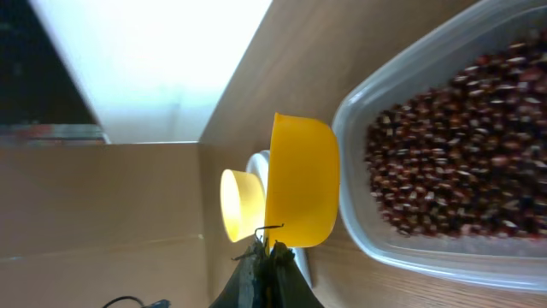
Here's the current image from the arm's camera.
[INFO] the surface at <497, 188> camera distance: 14.4 centimeters
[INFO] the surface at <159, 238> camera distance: 113.3 centimeters
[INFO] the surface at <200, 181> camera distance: 124.2 centimeters
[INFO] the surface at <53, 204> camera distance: 103.6 centimeters
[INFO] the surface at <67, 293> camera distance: 98.6 centimeters
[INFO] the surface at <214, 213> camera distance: 97.7 centimeters
